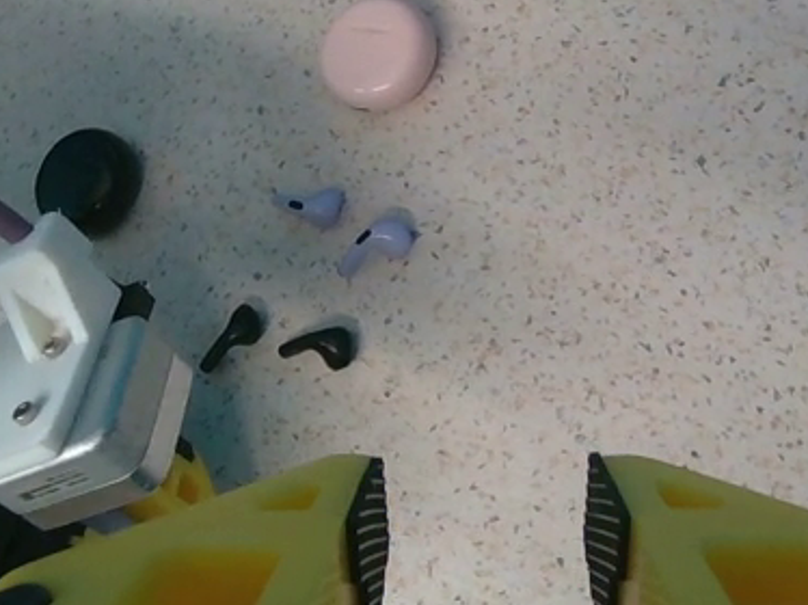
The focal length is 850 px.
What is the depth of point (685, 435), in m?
0.277
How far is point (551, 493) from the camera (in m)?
0.285
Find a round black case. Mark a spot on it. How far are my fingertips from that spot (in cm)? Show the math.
Where the fingertips would meet: at (484, 495), depth: about 9.3 cm
Round black case: at (87, 180), depth: about 36.8 cm
Forward = object depth - fingertip depth = 36.8 - 9.3 = 27.5 cm
Right of the fingertips: about -16.9 cm
Down from the fingertips: about -3.5 cm
Distance = sqrt(forward^2 + right^2 + down^2) = sqrt(27.5^2 + (-16.9)^2 + (-3.5)^2) = 32.5 cm
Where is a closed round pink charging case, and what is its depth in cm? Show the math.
Position in the image: (379, 55)
Edge pixels: (320, 54), (437, 54)
Size in the image = 437 - 320 = 117 px
Physical size: about 4.9 cm
Depth = focal length * physical size / size in the image = 850 * 4.9 / 117 = 35.6 cm
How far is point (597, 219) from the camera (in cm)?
30.8
